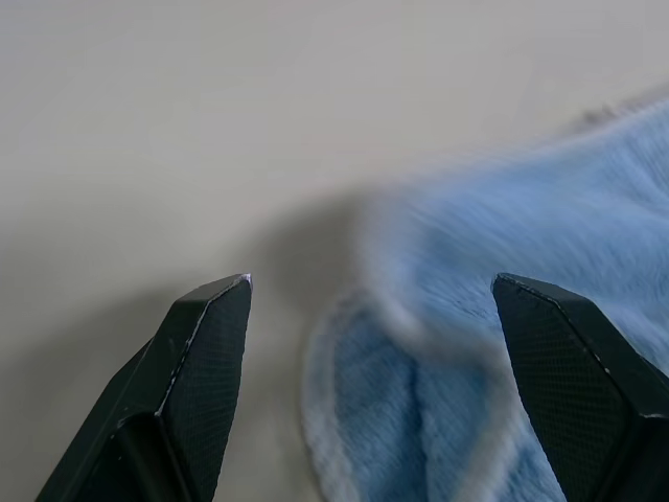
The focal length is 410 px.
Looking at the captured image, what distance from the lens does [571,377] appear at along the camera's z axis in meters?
0.070

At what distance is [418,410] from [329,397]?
0.081 feet

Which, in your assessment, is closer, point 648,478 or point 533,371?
point 648,478

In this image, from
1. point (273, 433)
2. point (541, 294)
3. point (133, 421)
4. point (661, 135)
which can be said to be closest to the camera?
point (133, 421)

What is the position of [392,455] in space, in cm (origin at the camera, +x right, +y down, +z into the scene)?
(1.5, 5.3, 10.8)

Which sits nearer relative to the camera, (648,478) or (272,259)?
(648,478)

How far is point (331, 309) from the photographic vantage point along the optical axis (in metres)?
0.123

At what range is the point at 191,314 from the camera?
73 millimetres

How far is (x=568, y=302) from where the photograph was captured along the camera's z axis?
7.6 centimetres

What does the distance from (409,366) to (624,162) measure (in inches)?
5.08

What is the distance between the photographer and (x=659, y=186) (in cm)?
15.8

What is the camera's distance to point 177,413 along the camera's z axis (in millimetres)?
61

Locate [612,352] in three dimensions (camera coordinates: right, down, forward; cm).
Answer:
(4.4, 1.6, 6.5)

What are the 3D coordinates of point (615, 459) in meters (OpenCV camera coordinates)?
(0.042, 0.031, 0.060)

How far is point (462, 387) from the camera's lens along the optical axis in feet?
0.377

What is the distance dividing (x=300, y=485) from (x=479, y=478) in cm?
4.6

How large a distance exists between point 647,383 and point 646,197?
12.7 cm

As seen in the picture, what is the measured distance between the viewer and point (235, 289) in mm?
91

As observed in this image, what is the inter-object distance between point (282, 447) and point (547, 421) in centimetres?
6.3

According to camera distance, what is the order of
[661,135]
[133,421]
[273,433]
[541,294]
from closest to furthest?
1. [133,421]
2. [541,294]
3. [273,433]
4. [661,135]

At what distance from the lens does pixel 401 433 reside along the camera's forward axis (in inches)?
4.33

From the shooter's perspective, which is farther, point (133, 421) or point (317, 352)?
point (317, 352)

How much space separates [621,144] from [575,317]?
0.454 ft
